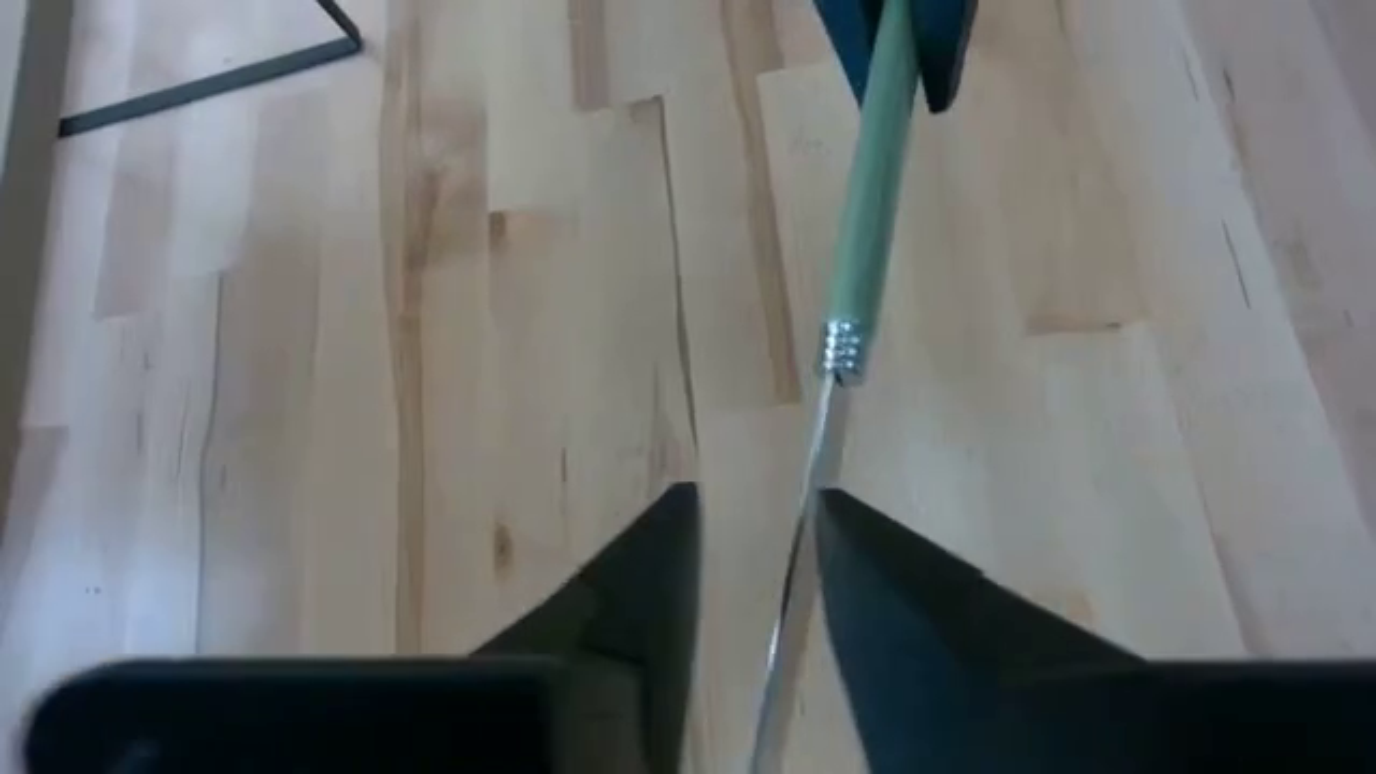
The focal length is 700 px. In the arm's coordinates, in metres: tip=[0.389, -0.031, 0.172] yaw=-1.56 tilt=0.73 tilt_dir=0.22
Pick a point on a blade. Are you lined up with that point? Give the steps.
Blade: pixel (785, 676)
Going straight down, the gripper lands at: (802, 595)
Error right in the image ≈ -0.007 m
Error up in the image ≈ -0.028 m
Image right, in the arm's axes = (cos(yaw), sin(yaw)) = (cos(-1.56), sin(-1.56)) = (0.011, -1.000)
Image up, in the arm's axes = (-sin(yaw), cos(yaw)) = (1.000, 0.011)
Move = error right · image right + error up · image up = -0.007 · (0.011, -1.000) + (-0.028) · (1.000, 0.011) = (-0.028, 0.007) m
Goal = tip + move = (0.389, -0.031) + (-0.028, 0.007) = (0.361, -0.024) m
Length of the move = √((-0.028)² + 0.007²) = 0.029 m
Lined up (within 0.02 m)? 0.029 ≥ 0.02, so no
